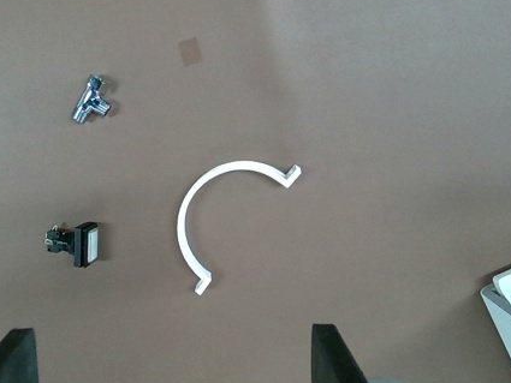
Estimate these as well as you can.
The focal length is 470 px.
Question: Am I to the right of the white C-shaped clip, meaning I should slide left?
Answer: Nope

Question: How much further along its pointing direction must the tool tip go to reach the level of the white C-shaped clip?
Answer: 15.5 inches

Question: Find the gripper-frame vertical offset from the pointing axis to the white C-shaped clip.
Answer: Up: 0.2 inches

